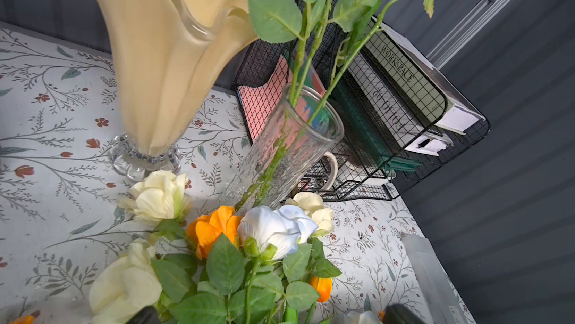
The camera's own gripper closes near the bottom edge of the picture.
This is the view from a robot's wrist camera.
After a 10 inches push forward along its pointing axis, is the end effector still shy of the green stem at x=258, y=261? nope
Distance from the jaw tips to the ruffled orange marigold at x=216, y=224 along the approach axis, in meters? 0.160 meters
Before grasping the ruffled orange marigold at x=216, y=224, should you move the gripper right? nope
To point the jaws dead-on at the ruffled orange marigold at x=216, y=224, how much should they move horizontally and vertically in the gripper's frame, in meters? 0.063 meters to the left, then 0.073 meters down
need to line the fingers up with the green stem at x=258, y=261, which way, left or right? left
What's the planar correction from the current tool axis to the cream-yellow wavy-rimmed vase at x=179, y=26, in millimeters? 62 millimeters to the left, then 106 millimeters up
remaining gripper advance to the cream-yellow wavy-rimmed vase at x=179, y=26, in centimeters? 12.6 centimeters
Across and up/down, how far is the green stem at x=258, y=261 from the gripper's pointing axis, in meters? 0.014 meters to the left, then 0.105 meters down
